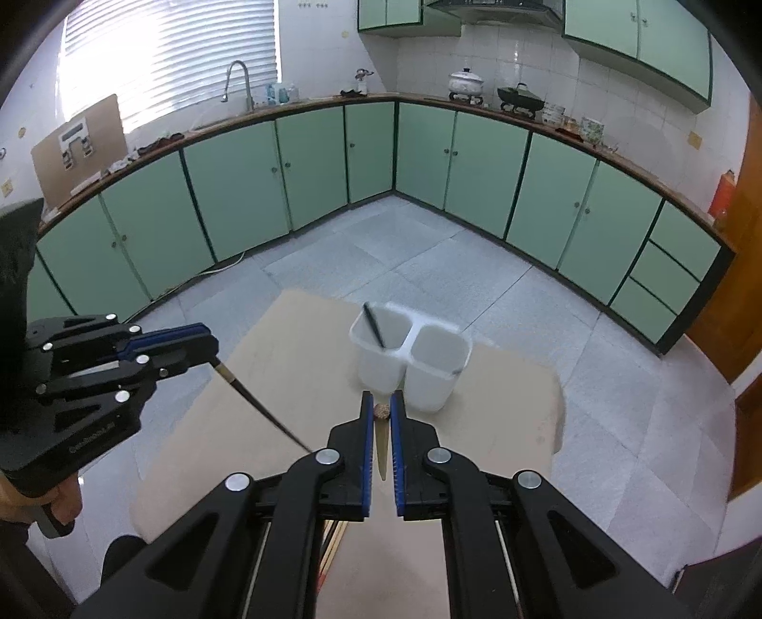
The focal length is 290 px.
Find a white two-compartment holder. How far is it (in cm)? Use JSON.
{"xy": [410, 362], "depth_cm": 34.2}
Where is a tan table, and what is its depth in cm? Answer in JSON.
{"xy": [295, 362], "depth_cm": 48.0}
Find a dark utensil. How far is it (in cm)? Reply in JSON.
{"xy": [374, 326], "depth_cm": 40.3}
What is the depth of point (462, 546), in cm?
4.6
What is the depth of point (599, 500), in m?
0.675
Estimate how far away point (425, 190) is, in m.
1.830
